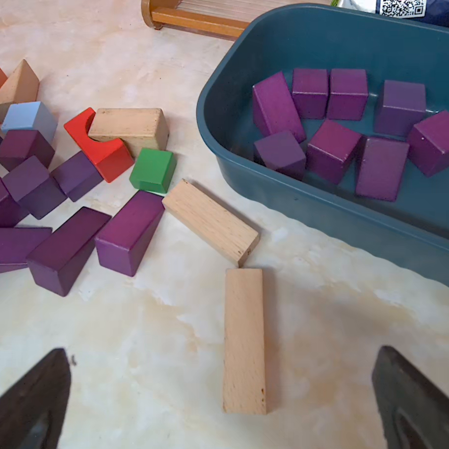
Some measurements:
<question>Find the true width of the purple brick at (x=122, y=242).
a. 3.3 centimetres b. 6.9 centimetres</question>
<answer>a</answer>
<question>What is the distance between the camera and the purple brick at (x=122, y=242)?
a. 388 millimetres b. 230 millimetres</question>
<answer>b</answer>
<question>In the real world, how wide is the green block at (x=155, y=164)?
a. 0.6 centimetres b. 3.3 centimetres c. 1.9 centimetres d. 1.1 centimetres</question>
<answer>b</answer>
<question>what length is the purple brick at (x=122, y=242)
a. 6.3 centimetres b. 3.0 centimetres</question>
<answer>a</answer>
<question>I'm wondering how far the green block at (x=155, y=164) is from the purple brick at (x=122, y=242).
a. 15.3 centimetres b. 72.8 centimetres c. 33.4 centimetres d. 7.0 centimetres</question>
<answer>d</answer>
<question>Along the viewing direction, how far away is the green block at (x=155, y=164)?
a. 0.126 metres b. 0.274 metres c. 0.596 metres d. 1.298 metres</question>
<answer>b</answer>
